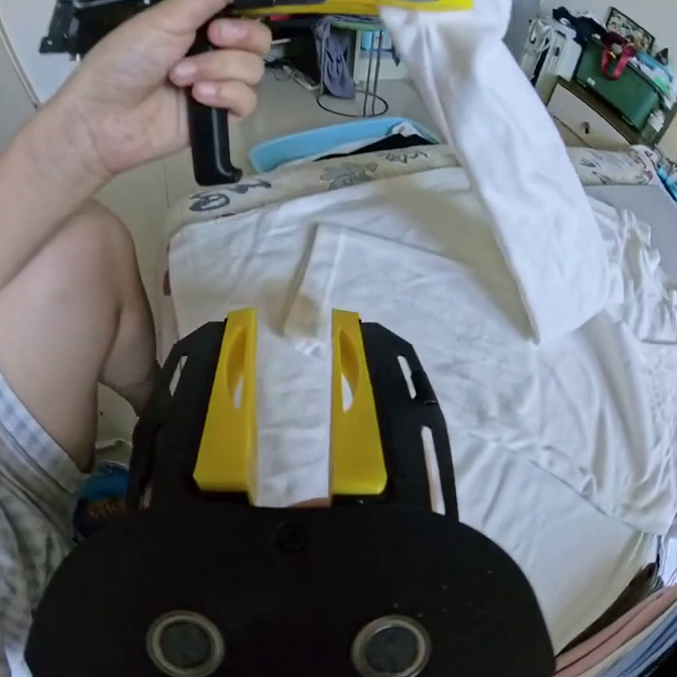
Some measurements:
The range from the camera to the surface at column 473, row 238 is 39 cm.
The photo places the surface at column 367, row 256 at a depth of 36 cm.
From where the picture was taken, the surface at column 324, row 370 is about 30 cm away.
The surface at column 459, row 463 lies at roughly 28 cm from the camera.
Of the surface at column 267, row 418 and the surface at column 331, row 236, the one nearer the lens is the surface at column 267, row 418.
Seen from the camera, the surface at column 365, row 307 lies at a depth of 33 cm.
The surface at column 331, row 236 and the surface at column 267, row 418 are 24 cm apart.
